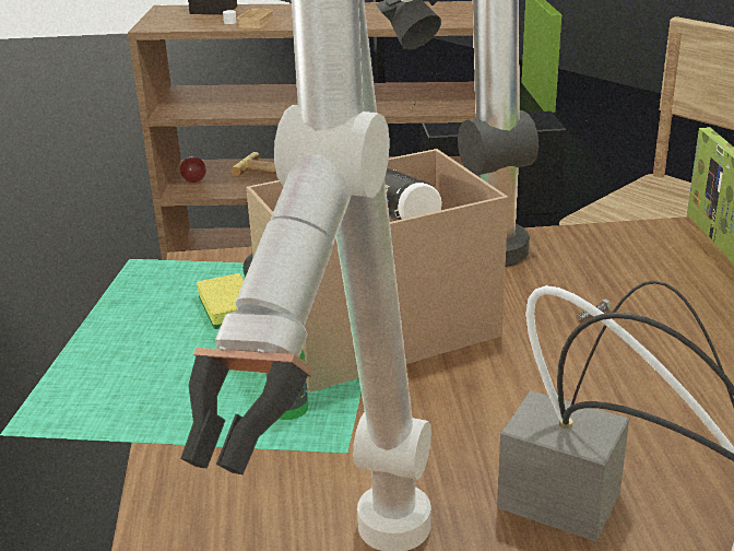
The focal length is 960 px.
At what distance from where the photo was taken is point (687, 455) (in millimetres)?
1138

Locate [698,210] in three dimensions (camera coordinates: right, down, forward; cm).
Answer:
(58.6, -11.5, 167.3)

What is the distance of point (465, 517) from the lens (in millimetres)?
1060

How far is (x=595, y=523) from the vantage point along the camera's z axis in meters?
1.007

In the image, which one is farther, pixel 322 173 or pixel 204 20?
pixel 204 20

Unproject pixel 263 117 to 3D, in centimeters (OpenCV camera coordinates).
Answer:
(-24.6, -37.6, 229.2)

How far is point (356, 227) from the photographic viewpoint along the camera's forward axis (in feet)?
2.551

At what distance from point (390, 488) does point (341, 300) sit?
0.311 m

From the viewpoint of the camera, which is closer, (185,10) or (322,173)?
(322,173)

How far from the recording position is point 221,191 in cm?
243.1

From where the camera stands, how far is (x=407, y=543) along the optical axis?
101.0 cm

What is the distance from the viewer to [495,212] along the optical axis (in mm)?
1279

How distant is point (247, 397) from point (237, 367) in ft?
2.109

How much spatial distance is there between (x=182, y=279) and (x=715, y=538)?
0.909 m

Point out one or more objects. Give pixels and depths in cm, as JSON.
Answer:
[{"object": "sponge", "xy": [220, 296], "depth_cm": 145.2}, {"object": "cup", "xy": [415, 23], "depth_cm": 175.8}]

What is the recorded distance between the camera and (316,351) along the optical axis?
4.106 feet

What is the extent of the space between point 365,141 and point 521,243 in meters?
0.942
